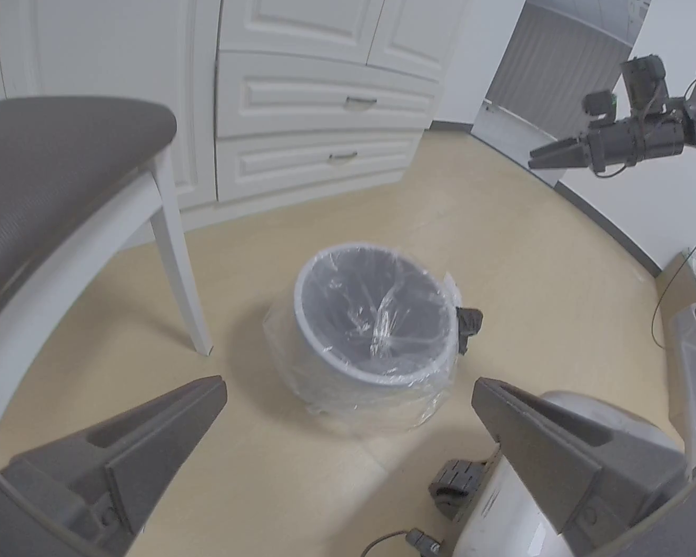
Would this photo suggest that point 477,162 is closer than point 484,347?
No

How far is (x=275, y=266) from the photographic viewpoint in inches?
26.65

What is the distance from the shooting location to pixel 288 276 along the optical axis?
669 millimetres

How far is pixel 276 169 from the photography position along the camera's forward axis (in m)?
0.697

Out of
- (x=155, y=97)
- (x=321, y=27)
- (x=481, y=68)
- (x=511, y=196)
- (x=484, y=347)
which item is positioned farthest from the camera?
(x=481, y=68)

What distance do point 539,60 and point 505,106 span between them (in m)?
1.266

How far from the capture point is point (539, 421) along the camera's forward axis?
59 millimetres

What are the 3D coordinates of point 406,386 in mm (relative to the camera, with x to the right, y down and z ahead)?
(68, 127, 308)

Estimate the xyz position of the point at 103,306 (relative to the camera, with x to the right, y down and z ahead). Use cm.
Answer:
(-52.8, 7.5, 47.0)

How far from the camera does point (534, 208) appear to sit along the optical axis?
1.418 m

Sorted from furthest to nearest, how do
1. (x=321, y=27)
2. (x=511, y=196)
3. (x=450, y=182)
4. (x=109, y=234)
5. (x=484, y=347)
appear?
(x=511, y=196)
(x=450, y=182)
(x=484, y=347)
(x=321, y=27)
(x=109, y=234)

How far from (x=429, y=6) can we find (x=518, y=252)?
96.5 cm

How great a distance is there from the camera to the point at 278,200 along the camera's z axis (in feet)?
2.618

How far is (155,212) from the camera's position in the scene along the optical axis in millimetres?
240

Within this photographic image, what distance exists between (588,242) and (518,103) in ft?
17.214

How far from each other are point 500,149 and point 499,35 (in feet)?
3.380

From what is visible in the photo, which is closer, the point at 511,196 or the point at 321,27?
the point at 321,27

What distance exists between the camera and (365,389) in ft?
0.992

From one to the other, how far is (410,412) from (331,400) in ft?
0.331

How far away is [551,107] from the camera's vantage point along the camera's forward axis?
13.689ft

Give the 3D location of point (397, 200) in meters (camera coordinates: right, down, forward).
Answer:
(0.195, -0.304, 1.038)

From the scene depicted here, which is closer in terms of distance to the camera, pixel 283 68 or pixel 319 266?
pixel 319 266

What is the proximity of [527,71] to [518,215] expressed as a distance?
562.4cm
